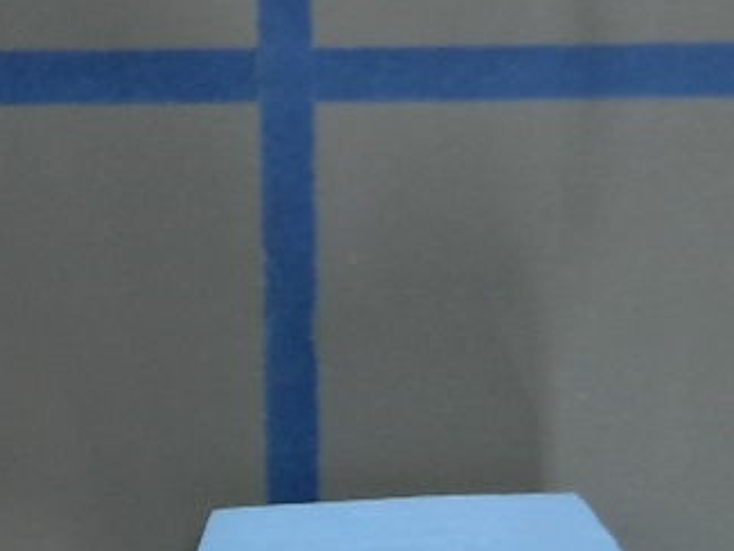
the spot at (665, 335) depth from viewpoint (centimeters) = 19
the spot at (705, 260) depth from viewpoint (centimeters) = 19
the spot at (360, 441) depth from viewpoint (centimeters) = 19
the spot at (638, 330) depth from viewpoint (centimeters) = 19
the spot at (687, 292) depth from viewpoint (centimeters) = 19
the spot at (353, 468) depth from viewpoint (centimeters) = 19
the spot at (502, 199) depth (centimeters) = 18
